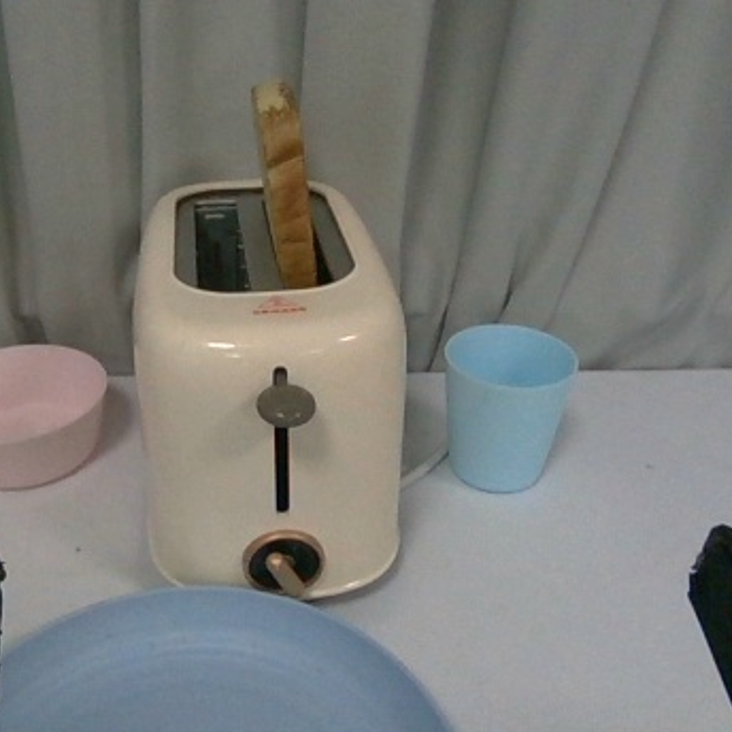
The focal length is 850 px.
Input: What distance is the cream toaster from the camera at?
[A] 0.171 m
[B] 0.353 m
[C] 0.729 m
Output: B
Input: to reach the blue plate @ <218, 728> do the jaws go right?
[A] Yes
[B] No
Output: B
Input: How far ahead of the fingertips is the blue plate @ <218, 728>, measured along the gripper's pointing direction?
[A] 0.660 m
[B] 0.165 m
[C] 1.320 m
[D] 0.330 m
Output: B
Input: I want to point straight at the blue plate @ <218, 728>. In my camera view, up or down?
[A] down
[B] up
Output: A
